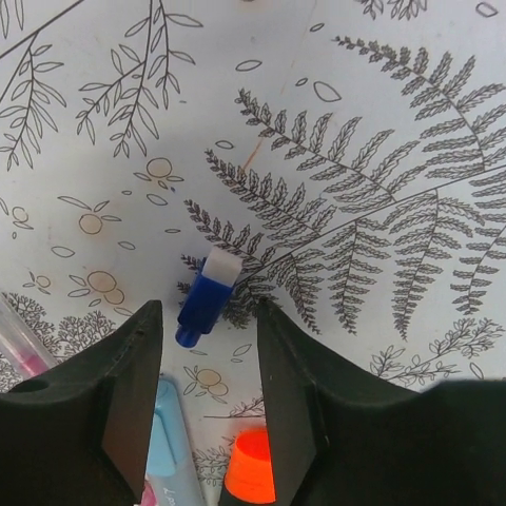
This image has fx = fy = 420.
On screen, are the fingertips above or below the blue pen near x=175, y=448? Above
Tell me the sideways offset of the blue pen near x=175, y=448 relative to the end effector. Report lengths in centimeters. 1.5 centimeters left
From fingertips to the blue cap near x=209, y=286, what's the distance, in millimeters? Around 12 millimeters
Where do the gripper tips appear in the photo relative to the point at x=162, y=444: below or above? Above
